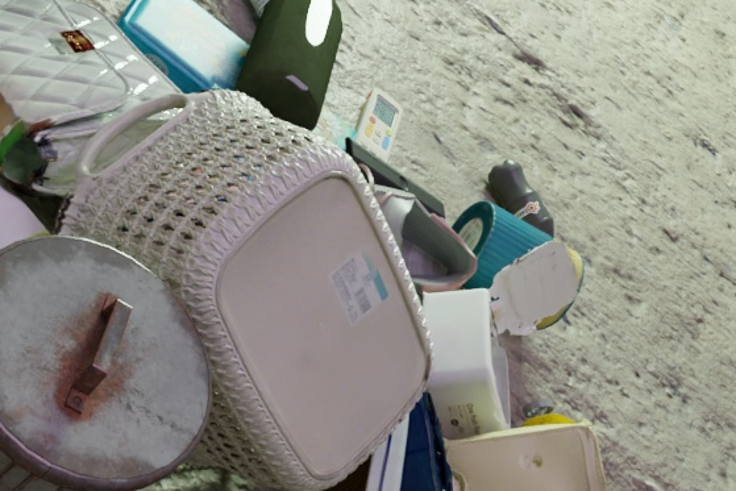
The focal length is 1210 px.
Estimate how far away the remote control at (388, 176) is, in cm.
107.7
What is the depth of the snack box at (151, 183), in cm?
87.9
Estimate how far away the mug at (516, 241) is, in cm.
111.0
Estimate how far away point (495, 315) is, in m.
0.924
